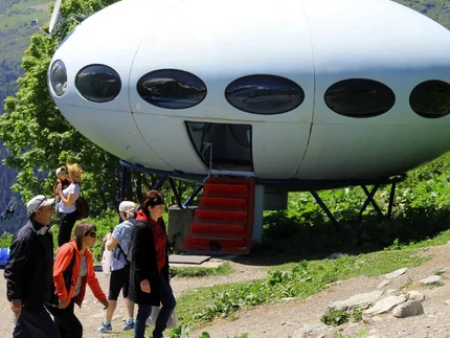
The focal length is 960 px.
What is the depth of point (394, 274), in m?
12.820
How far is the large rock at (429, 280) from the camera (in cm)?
1139.1
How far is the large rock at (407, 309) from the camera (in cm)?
968.8
